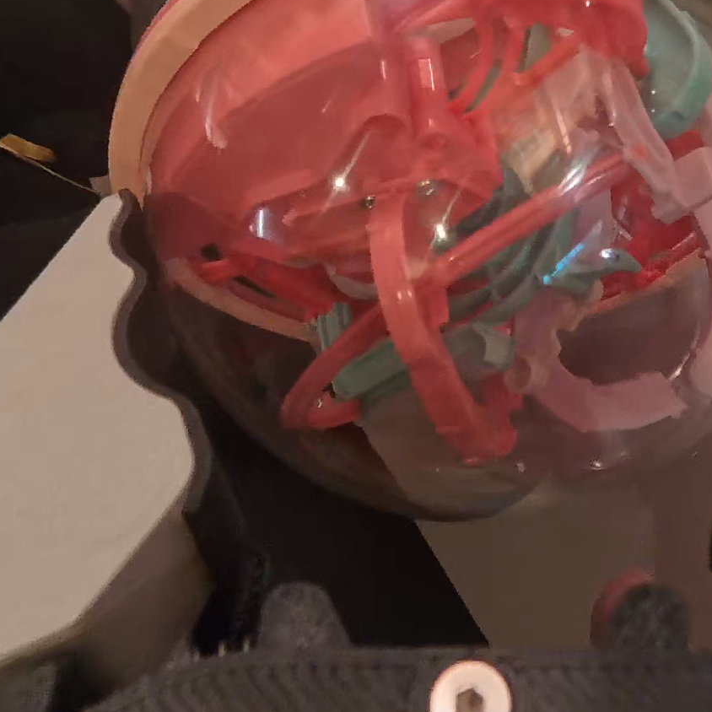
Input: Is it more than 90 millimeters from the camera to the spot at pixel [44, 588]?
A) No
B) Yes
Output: A
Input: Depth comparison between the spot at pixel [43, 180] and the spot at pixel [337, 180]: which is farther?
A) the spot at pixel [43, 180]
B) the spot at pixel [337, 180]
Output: A
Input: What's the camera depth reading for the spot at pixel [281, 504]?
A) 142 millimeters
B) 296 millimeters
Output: B
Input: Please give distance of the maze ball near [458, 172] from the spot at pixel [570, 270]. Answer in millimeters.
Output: 25 millimeters.
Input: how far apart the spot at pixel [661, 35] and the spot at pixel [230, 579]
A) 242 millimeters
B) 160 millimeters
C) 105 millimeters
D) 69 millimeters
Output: A
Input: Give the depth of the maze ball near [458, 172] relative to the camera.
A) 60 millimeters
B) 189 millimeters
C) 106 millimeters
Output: C
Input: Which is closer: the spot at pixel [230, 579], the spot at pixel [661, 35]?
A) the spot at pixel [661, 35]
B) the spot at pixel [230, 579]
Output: A
